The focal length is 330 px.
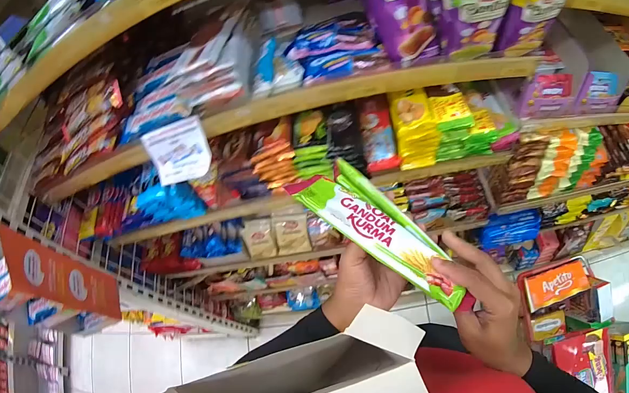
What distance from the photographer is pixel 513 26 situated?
11.47 inches

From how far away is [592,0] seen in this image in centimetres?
24.3

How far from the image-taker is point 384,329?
0.647 feet

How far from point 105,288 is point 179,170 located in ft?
1.18

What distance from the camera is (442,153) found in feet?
1.65

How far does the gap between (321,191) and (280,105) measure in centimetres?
15.8

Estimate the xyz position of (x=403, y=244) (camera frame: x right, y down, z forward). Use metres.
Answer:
(0.079, 0.043, 0.287)

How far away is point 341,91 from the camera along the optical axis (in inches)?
15.93

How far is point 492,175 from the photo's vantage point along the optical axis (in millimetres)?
649

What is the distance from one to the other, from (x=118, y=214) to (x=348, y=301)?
0.61 m

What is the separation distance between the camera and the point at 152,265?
852mm

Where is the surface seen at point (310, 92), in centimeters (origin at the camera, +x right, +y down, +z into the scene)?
(-0.8, -13.3, 40.8)

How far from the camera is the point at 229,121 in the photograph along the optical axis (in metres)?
0.44

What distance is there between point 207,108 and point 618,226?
1425 millimetres

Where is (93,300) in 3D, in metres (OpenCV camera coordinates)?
(-0.455, 0.193, 0.531)

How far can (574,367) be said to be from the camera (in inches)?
17.63
